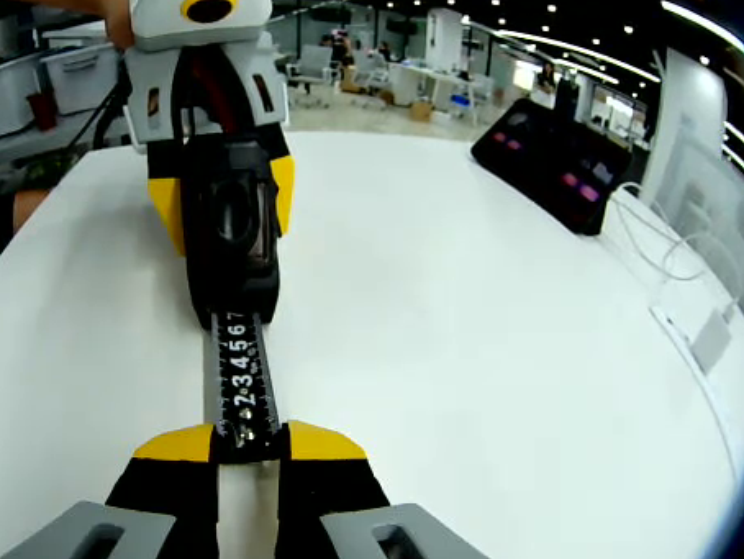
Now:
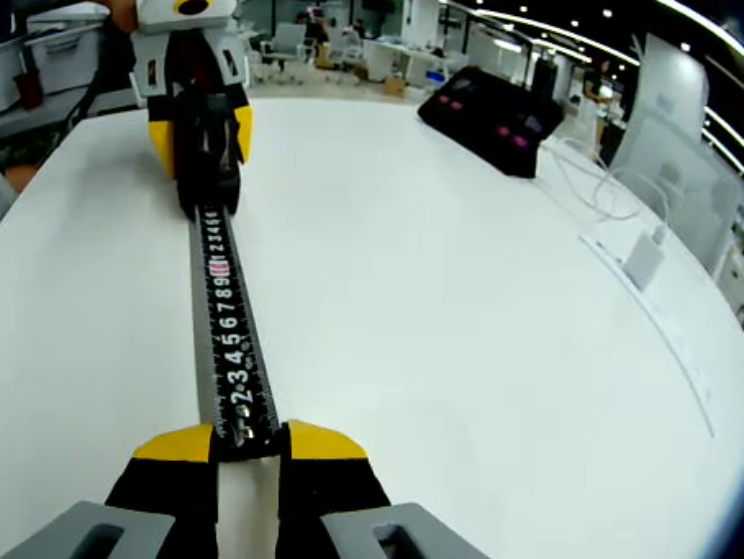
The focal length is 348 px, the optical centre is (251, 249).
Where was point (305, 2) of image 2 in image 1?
[330, 24]
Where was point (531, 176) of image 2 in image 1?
[597, 232]
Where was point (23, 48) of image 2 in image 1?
[38, 65]
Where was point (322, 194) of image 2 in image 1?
[381, 277]
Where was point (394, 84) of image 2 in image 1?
[420, 108]
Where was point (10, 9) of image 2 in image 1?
[31, 23]
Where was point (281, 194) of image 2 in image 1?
[328, 277]
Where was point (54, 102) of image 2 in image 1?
[71, 124]
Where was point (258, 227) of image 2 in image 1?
[300, 335]
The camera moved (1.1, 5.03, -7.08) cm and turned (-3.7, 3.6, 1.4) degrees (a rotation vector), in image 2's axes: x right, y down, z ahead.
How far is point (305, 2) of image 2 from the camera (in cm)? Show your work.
Same point in image 1: (330, 24)
Lens distortion: too large to triangulate
Estimated depth ≈ 452.2 cm
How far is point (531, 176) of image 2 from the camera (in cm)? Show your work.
Same point in image 1: (597, 232)
Lens distortion: too large to triangulate
Estimated depth ≈ 34.8 cm
